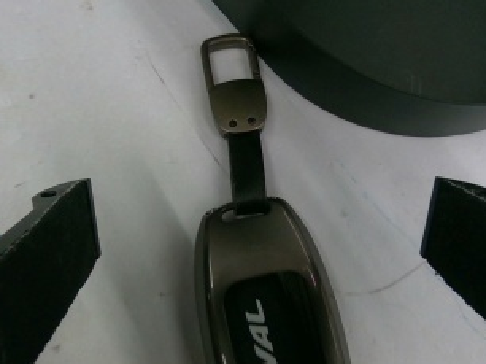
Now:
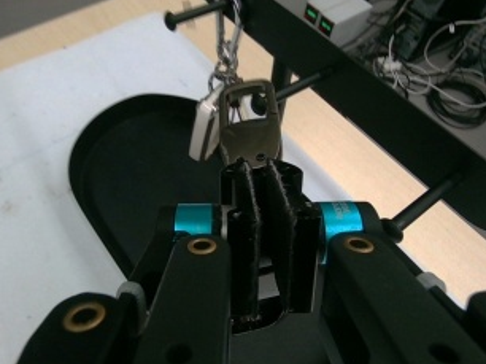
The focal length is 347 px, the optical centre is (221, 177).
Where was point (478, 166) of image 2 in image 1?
moved
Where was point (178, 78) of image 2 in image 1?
out of view
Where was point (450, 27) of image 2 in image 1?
out of view
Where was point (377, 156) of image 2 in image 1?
out of view
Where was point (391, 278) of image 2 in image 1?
on the gripper
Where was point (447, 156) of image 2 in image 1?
moved
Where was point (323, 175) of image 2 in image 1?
out of view
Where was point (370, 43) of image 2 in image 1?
out of view
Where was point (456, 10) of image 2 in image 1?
out of view
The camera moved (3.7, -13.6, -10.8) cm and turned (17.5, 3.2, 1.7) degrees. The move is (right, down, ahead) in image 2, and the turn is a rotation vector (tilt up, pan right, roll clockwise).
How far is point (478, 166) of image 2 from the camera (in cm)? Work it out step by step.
Match in image 1: it moved, so can't triangulate
Depth ≈ 11.7 cm
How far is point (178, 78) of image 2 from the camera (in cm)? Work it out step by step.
Match in image 1: out of view, so can't triangulate
Depth ≈ 40.1 cm
